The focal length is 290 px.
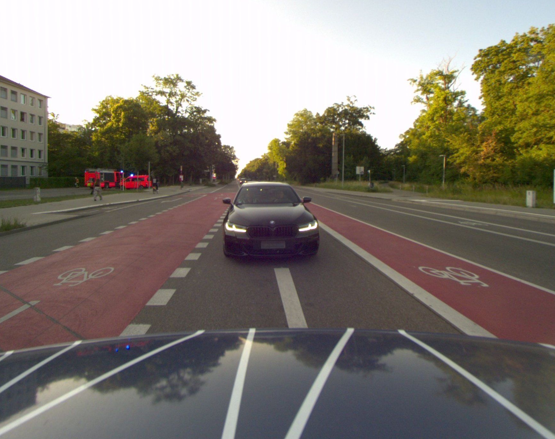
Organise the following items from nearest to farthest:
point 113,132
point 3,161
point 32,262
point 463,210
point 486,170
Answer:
point 32,262 < point 463,210 < point 486,170 < point 3,161 < point 113,132

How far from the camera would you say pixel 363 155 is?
205ft

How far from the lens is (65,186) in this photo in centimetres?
4600

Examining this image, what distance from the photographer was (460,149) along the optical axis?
3229 cm

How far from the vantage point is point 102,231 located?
940 centimetres

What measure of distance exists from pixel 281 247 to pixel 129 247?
431 cm

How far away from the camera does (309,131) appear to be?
7281 cm

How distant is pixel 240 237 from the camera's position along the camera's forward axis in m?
5.17

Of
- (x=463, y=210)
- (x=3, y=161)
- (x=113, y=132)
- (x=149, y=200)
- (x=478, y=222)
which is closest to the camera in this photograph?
(x=478, y=222)

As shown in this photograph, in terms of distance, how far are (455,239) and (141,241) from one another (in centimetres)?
888

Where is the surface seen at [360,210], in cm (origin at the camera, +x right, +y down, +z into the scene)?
(430, -54, 1586)

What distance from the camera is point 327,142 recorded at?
66.6m

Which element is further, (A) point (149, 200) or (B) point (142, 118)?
(B) point (142, 118)

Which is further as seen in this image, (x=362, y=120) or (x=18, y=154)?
(x=362, y=120)

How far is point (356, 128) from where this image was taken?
6430cm

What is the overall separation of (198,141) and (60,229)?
46.8 meters

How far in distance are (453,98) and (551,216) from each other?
132ft

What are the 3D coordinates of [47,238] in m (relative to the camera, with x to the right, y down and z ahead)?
(-6.95, 0.59, 8.31)

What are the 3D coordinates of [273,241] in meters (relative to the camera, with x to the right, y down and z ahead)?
(-0.09, 0.36, 5.08)

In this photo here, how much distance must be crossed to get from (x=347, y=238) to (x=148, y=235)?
5.94 meters

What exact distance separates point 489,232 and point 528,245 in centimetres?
204

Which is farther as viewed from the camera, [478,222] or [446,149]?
[446,149]

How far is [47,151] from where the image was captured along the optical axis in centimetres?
5186
